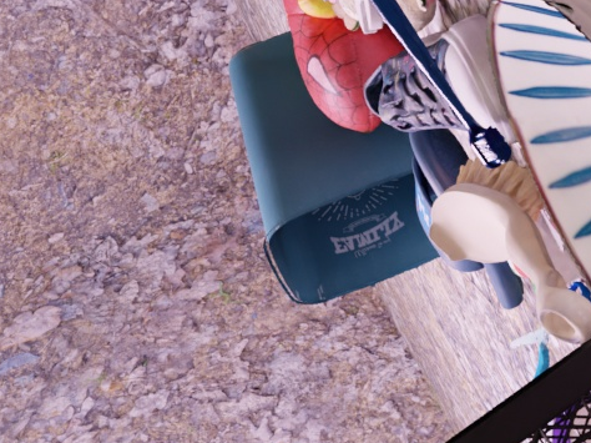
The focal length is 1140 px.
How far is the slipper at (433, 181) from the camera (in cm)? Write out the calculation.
Edge pixels: (427, 130), (506, 309)
True size across the line of sight ~ 15.7 cm
Size in the image = sqrt((506 - 427)**2 + (309 - 130)**2) = 196 px
Distance = focal length * true size / size in the image = 1140 * 15.7 / 196 = 91.3 cm
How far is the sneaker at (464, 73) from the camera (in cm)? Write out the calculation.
Edge pixels: (365, 92), (499, 92)
True size across the line of sight ~ 9.1 cm
Size in the image = 499 - 365 = 134 px
Distance = focal length * true size / size in the image = 1140 * 9.1 / 134 = 77.4 cm
